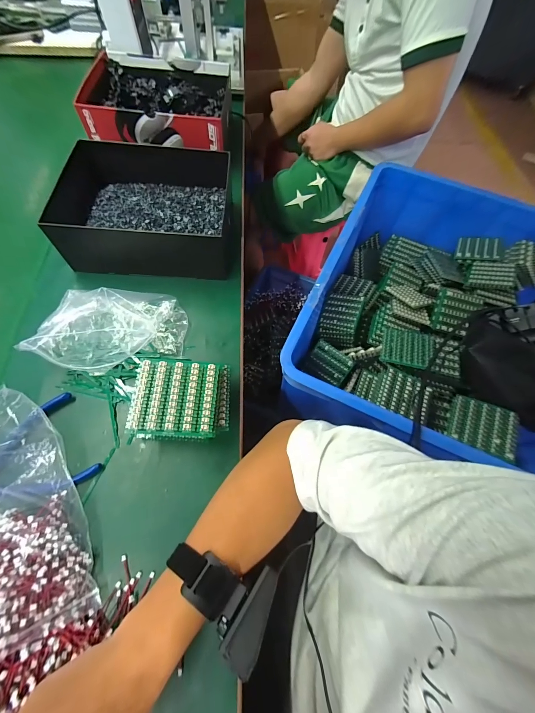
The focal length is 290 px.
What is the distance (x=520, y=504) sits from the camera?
0.533 ft

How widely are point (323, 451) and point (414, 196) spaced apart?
74.1 cm

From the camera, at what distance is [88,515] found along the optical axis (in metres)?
0.30

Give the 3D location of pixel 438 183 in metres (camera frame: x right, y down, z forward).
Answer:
(0.411, -0.415, 0.690)

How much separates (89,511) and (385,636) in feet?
1.05

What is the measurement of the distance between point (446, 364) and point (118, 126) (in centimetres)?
70.3

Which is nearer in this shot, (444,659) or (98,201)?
(444,659)

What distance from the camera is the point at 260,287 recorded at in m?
0.94

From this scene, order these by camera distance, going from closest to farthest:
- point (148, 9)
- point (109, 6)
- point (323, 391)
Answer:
point (323, 391), point (109, 6), point (148, 9)

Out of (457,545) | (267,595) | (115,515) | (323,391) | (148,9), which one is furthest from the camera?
(148,9)

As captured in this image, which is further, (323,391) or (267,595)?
(323,391)

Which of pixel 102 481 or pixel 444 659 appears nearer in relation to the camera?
pixel 444 659

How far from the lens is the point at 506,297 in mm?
609

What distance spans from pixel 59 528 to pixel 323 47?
1.24 metres

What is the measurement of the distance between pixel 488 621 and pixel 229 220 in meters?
0.52

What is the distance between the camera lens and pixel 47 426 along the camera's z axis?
301 millimetres

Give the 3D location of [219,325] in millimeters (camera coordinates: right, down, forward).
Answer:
(-71, -46, 420)

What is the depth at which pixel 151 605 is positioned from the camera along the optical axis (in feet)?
0.78

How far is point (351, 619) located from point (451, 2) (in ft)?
3.18

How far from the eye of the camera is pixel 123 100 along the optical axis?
1.770ft

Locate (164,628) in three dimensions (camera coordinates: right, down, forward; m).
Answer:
(-0.080, 0.211, 0.222)

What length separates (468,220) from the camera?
2.377 feet

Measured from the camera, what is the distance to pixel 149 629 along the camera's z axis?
0.735 feet
